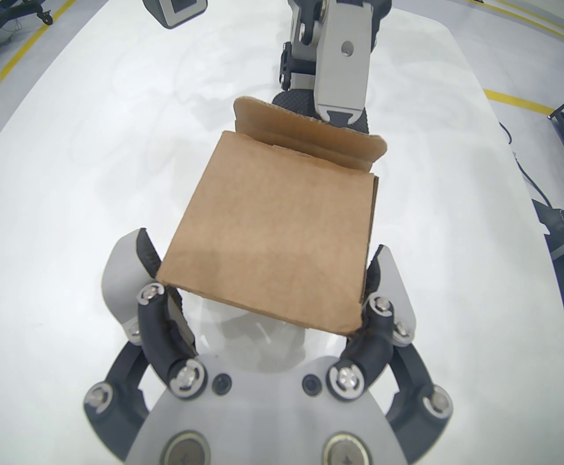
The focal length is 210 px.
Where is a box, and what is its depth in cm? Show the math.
Position in the image: (273, 229)
Edges: (255, 312), (313, 119)
Size in pixels = sqrt((313 - 255)**2 + (312 - 119)**2) = 202 px
True size ~ 8.6 cm
Distance = focal length * true size / size in pixels = 210 * 8.6 / 202 = 8.9 cm
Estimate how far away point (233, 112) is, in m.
0.223
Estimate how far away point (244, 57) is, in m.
0.257
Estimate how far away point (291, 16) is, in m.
0.299
